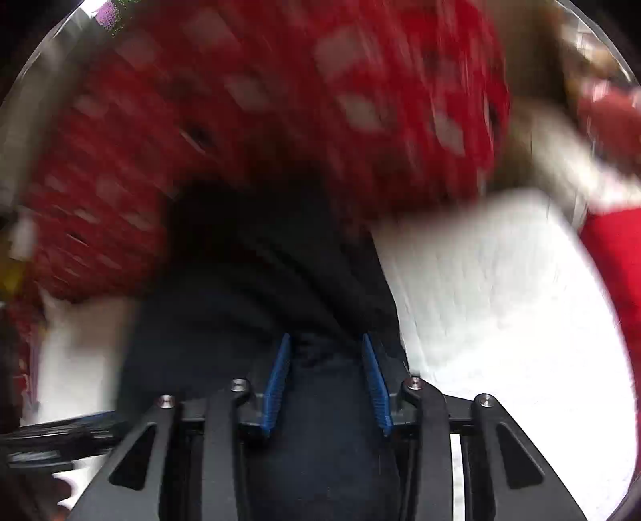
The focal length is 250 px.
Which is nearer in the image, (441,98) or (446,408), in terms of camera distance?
(446,408)

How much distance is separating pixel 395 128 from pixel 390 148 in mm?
25

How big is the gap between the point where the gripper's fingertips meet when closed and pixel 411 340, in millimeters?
72

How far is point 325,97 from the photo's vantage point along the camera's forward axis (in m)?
0.202

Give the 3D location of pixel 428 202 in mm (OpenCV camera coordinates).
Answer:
(136, -93, 291)

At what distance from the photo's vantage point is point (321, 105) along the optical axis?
0.209 metres

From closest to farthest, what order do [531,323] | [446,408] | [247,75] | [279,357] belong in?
[446,408] → [279,357] → [531,323] → [247,75]

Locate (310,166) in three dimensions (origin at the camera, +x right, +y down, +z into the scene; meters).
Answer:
(-0.015, -0.122, 0.263)

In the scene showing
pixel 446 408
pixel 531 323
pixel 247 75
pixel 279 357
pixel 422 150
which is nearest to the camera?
pixel 446 408

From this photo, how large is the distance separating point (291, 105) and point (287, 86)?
22 mm

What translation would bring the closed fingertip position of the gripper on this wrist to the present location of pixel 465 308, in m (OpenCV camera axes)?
(0.106, -0.010, 0.033)

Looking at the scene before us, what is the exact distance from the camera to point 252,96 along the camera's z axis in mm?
197

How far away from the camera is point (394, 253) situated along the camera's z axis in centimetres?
21.6

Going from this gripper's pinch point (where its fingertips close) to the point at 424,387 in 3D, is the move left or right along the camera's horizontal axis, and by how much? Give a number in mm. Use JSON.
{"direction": "right", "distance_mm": 34}

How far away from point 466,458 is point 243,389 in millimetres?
83

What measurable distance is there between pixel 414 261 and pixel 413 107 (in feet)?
0.547

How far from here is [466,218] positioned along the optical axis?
0.703 feet

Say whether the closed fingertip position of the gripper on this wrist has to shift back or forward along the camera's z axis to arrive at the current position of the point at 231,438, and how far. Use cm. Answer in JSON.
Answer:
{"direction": "back", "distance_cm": 7.6}

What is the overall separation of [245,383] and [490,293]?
18.1 centimetres

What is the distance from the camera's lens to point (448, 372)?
14.1 cm

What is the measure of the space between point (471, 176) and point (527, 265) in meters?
0.157

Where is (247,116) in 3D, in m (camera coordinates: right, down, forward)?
(-0.081, -0.166, 0.213)

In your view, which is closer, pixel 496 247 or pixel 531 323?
pixel 531 323

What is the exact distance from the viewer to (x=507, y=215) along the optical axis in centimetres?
20.0

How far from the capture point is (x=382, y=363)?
3.79 inches

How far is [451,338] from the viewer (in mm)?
154

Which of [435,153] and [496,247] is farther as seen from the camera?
[435,153]
